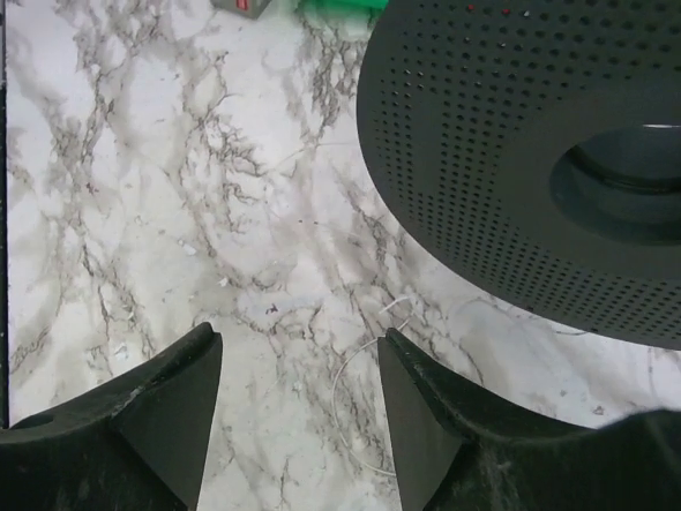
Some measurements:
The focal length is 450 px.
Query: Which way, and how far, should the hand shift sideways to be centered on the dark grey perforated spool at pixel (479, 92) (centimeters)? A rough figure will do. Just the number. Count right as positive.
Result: 6
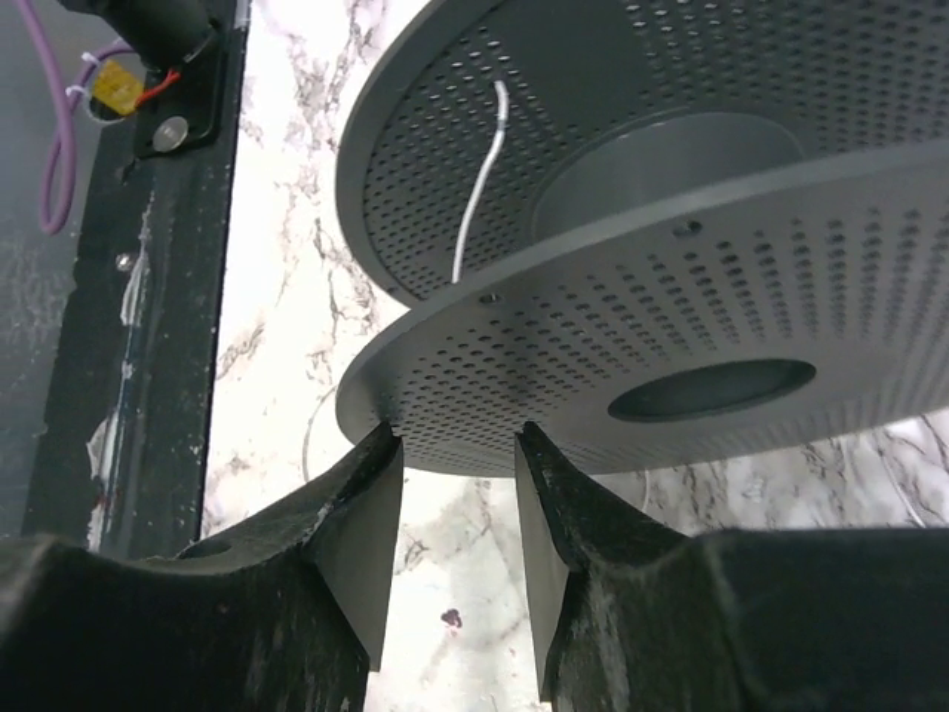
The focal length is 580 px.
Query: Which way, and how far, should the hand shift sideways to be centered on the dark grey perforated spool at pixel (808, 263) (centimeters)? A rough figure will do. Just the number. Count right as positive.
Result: 5
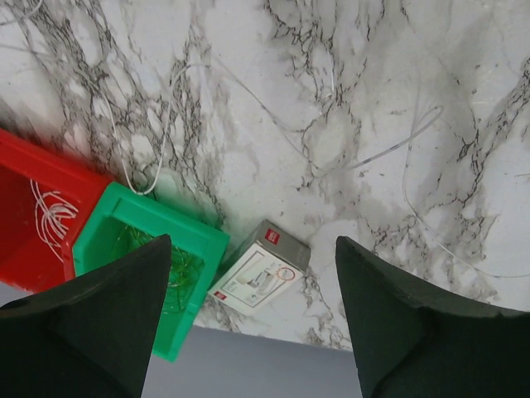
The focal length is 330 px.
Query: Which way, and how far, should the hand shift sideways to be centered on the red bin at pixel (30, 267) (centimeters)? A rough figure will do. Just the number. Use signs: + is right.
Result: -27
